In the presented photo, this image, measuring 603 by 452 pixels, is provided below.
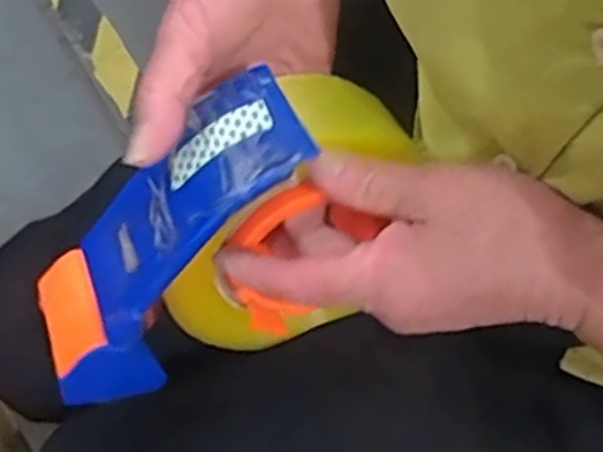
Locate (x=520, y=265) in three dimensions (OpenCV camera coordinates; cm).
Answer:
(7.2, 1.3, 26.5)

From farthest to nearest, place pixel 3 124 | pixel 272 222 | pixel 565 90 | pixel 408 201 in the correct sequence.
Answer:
1. pixel 3 124
2. pixel 272 222
3. pixel 408 201
4. pixel 565 90

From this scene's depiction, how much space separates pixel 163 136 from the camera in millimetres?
294

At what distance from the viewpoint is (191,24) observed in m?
0.294

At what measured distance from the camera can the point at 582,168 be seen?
10.23 inches

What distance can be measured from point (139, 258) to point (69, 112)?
2.130ft

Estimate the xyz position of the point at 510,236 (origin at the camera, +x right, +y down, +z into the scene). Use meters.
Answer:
(0.069, 0.003, 0.265)

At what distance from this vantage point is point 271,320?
346 mm

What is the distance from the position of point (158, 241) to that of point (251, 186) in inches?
1.79

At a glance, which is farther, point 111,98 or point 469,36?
point 111,98

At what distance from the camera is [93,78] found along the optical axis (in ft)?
3.017

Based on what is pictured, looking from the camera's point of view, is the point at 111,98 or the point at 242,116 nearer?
the point at 242,116

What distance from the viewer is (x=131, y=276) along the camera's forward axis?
12.35 inches

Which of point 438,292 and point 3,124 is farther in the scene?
point 3,124

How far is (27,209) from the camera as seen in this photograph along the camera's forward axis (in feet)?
2.857

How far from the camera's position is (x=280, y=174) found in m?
0.291

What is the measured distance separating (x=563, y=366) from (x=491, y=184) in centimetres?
10.8

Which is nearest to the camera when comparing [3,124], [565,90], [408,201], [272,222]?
[565,90]

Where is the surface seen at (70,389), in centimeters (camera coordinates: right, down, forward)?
(-9.3, 6.6, 32.7)

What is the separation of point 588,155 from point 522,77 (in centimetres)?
3.2

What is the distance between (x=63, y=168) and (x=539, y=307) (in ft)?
2.348

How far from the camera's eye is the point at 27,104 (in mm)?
906

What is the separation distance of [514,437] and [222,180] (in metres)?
0.170
